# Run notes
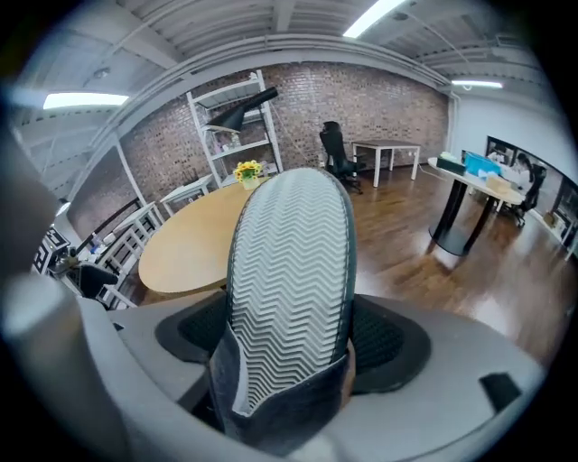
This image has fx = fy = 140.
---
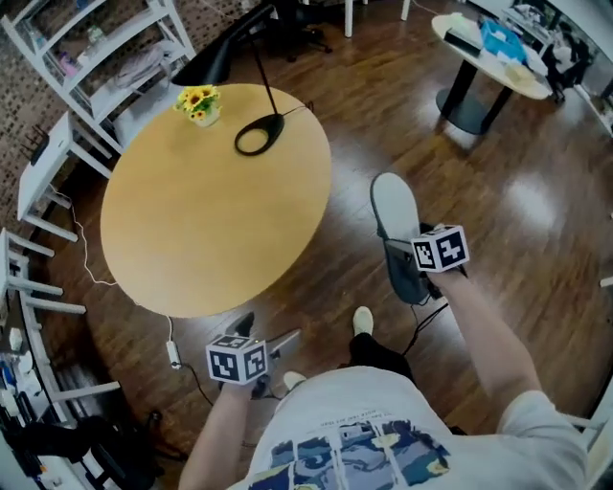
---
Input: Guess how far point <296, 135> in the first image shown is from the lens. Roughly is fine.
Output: approx. 2.4 metres
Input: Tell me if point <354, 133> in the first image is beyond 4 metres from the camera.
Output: nope
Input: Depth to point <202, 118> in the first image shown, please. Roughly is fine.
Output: approx. 1.8 metres
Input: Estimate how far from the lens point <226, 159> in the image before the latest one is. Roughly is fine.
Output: approx. 2.4 metres
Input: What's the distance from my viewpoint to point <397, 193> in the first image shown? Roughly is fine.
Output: approx. 2.0 metres
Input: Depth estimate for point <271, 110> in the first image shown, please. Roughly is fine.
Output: approx. 2.0 metres
